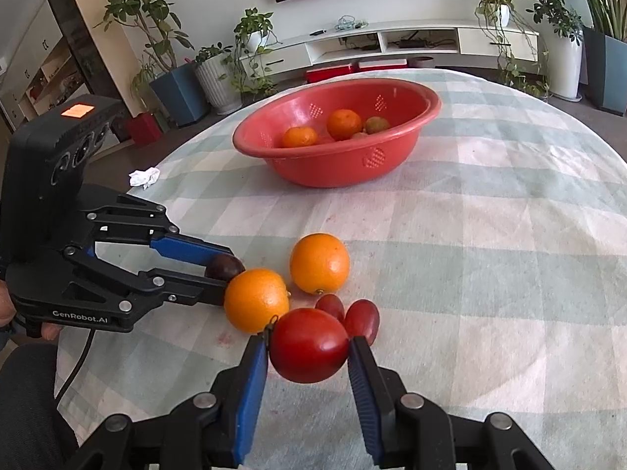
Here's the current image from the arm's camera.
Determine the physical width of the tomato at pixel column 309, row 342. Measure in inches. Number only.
1.2

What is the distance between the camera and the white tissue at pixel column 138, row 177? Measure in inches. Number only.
15.0

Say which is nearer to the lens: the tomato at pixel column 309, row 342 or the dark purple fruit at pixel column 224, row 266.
tomato

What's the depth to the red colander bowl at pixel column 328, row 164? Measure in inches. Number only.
8.4

